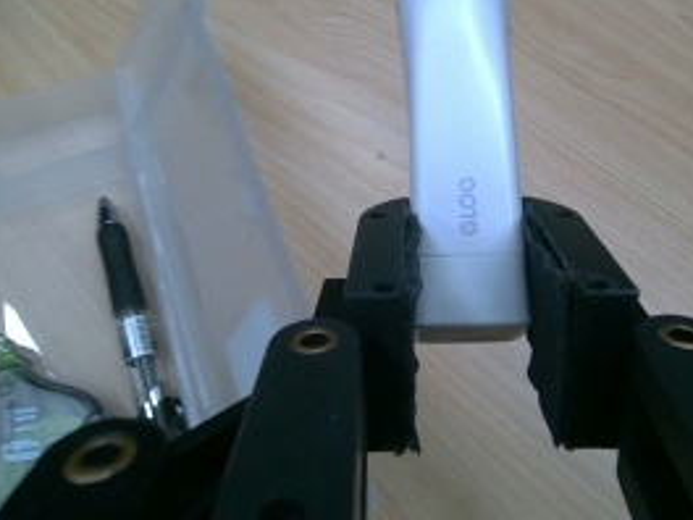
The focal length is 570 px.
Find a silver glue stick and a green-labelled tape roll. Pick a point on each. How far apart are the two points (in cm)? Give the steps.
Silver glue stick: at (463, 114), depth ≈ 10.6 cm
Green-labelled tape roll: at (14, 413), depth ≈ 19.5 cm
Offset across the image ≈ 17.2 cm
Depth offset = 19.5 - 10.6 = 8.9 cm
Total distance = √(offset across the image² + depth offset²) = √(17.2² + 8.9²) = 19.4 cm
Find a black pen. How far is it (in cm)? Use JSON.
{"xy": [132, 295], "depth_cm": 20.9}
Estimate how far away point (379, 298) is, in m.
0.073
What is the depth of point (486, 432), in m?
0.197
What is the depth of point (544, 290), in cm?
8.4
